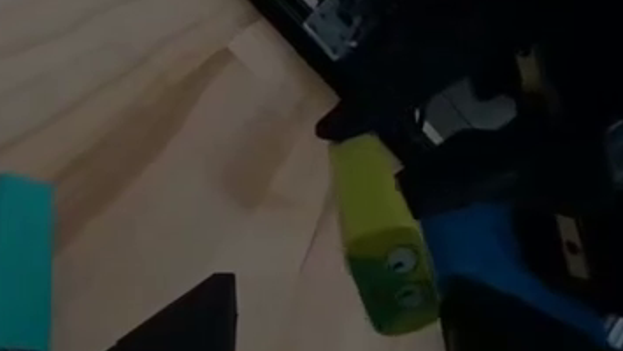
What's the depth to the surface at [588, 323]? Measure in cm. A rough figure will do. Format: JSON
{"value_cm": 53}
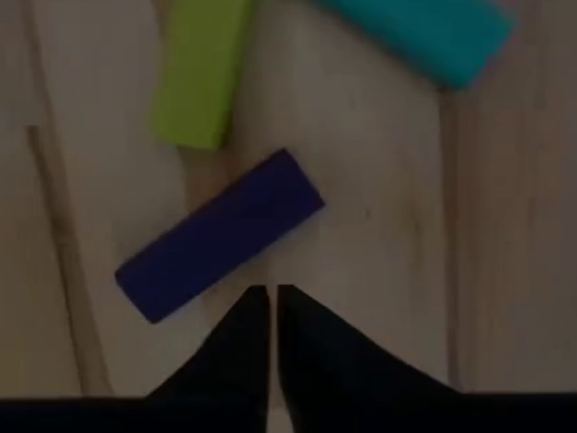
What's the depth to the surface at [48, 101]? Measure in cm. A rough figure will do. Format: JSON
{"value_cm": 15}
